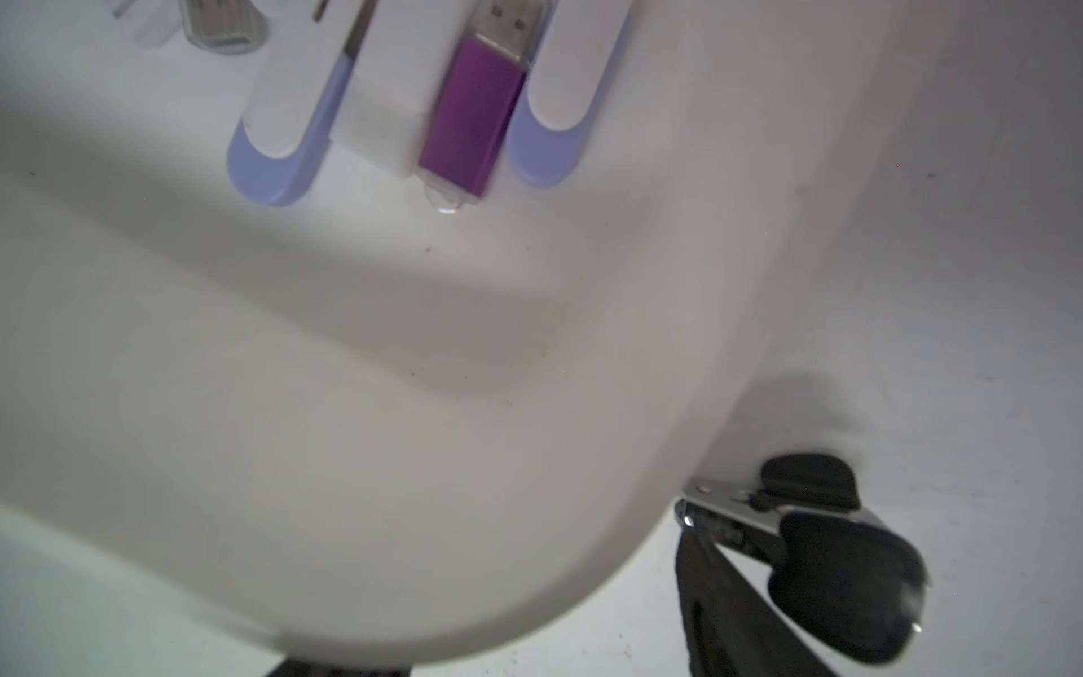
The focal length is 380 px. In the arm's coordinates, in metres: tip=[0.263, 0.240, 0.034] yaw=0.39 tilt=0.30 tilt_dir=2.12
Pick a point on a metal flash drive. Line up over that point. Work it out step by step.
Metal flash drive: at (491, 64)
Where the gripper would land: (546, 491)
Gap right in the image ≈ -0.014 m
Gap up in the image ≈ 0.113 m
Image right, in the arm's axes = (cos(yaw), sin(yaw)) = (cos(0.39), sin(0.39)) = (0.925, 0.380)
Image up, in the arm's axes = (-sin(yaw), cos(yaw)) = (-0.380, 0.925)
Move = gap right × image right + gap up × image up = -0.014 × (0.925, 0.380) + 0.113 × (-0.380, 0.925) = (-0.056, 0.099) m
Target = tip + move = (0.263, 0.240) + (-0.056, 0.099) = (0.207, 0.339) m
Length of the move = √((-0.056)² + 0.099²) = 0.114 m
Lined up already (within 0.02 m)? 0.114 ≥ 0.02, so no
